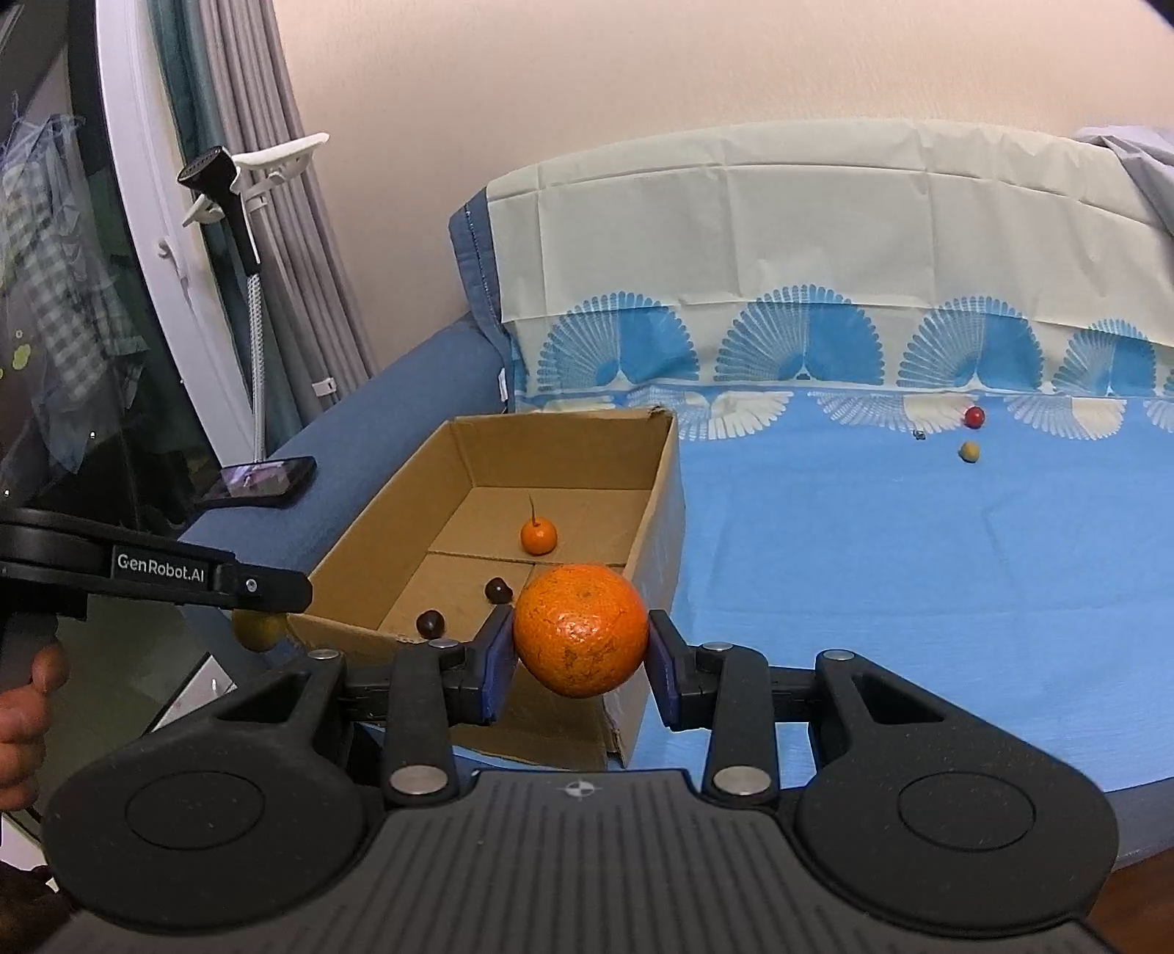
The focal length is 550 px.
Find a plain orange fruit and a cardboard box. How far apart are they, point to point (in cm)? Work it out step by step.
Plain orange fruit: pixel (580, 621), depth ≈ 12.2 cm
Cardboard box: pixel (438, 531), depth ≈ 63.7 cm
Difference in the image plane ≈ 17.1 cm
Depth difference = 63.7 − 12.2 = 51.5 cm
Distance = √(difference in the image plane² + depth difference²) = √(17.1² + 51.5²) = 54.3 cm
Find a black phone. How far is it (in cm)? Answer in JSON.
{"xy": [266, 481], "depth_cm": 52.3}
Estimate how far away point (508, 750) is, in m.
0.399
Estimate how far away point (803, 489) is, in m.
0.618
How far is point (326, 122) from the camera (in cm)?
94.7
